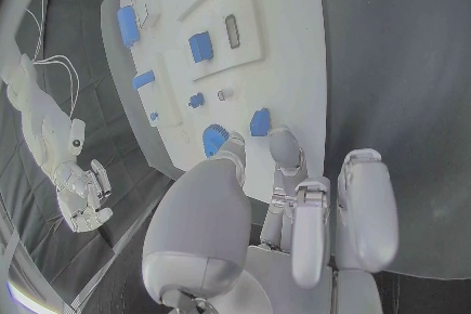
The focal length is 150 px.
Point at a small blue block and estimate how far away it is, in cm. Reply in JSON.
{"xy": [200, 44], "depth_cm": 12.1}
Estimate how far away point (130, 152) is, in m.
0.91
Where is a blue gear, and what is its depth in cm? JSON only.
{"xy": [214, 135], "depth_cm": 19.7}
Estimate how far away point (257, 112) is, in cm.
14.1
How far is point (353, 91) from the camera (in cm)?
9.8
